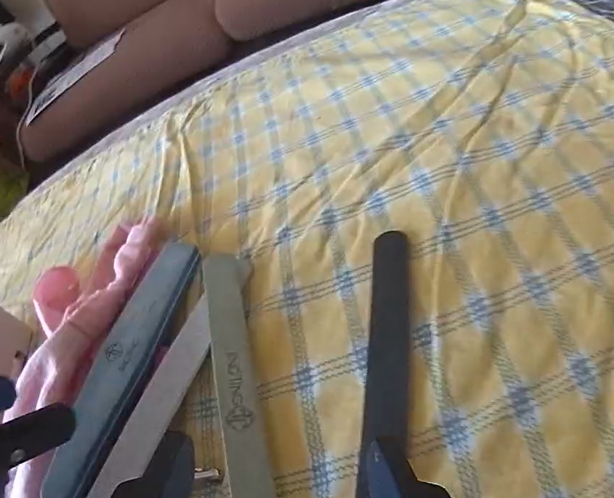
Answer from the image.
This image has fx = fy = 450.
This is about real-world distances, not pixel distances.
Give an estimate of the distance between pixel x=429, y=166 and pixel x=511, y=55. Round it. About 14 centimetres.
Along the viewing direction, how far away is pixel x=398, y=467? Round it. About 10 centimetres.
Need the farther of pixel x=487, y=260 and pixel x=398, y=138 from the camera. Pixel x=398, y=138.
Guess how far pixel x=511, y=55 is from the lens. Round it. About 30 centimetres.
Taking pixel x=429, y=166 as the reference, how far behind it is pixel x=380, y=35 in depth? Round it. About 14 centimetres.
Compute the depth of pixel x=98, y=301 in camera coordinates. Round it. About 25 centimetres.
Estimate the real-world distance between pixel x=398, y=138 and pixel x=380, y=35. Round it. About 18 centimetres.
